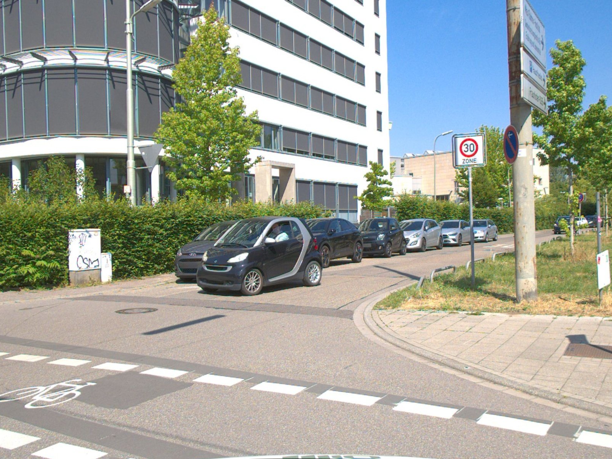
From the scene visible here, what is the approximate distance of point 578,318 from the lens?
8180 millimetres

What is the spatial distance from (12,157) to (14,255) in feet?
35.2

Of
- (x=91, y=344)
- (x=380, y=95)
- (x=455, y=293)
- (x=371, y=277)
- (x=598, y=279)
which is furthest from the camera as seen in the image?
(x=380, y=95)

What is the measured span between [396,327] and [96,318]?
4.61 m

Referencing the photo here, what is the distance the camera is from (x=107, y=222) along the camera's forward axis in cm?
1621

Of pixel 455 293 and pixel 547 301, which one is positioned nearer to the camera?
pixel 547 301

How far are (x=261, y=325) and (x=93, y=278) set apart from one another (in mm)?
8528

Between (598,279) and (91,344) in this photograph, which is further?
(598,279)

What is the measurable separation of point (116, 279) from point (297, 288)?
5.52 meters

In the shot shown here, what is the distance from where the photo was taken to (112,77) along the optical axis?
2307cm

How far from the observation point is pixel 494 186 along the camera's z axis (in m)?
65.1

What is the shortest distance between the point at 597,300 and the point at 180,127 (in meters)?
16.9

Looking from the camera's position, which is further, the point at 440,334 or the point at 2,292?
the point at 2,292

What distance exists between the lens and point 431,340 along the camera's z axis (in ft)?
23.3

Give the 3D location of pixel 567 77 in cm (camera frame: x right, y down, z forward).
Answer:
(769, -426, 1820)

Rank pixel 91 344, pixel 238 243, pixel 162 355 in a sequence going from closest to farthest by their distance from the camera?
pixel 162 355 < pixel 91 344 < pixel 238 243

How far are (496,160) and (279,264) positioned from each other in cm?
6829

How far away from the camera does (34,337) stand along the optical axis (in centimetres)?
805

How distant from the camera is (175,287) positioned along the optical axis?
1332cm

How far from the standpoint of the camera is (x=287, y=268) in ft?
44.4

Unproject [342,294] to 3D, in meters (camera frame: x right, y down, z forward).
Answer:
(0.67, 1.14, 11.42)

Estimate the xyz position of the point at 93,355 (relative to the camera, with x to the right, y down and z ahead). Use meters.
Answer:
(-2.34, 1.32, 6.77)

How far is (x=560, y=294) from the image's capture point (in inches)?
395
